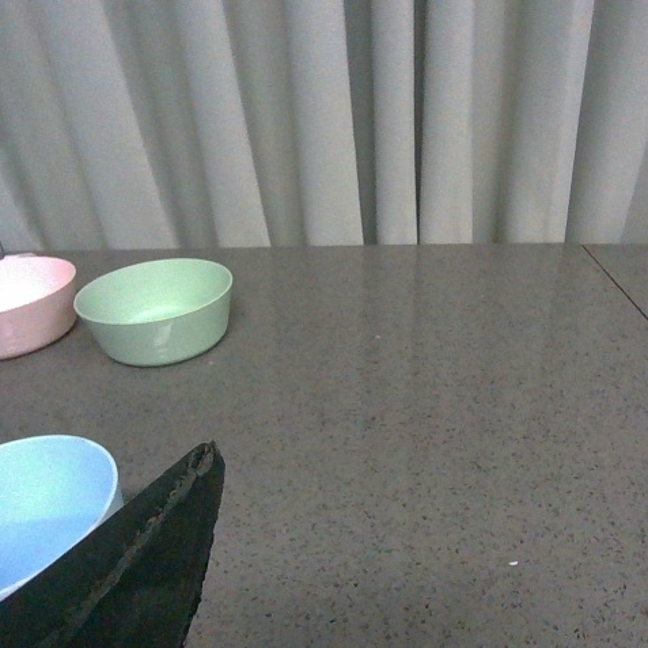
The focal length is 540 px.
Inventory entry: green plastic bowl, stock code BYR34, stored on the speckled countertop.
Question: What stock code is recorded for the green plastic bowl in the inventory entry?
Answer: The recorded stock code is BYR34.

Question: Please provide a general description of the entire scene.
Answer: A speckled grey-brown surface holds a pink, a green and a light blue bowl-like container, all on the left side of the view. A pale, pleated curtain hangs behind the surface. A dark gripper finger is visible at the lower left, in front of the blue container.

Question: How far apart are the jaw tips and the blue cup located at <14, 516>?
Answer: ~0.216 m

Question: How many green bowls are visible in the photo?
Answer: One green bowl.

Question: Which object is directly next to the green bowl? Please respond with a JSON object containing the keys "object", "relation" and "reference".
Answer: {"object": "pink bowl", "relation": "next to", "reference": "green bowl"}

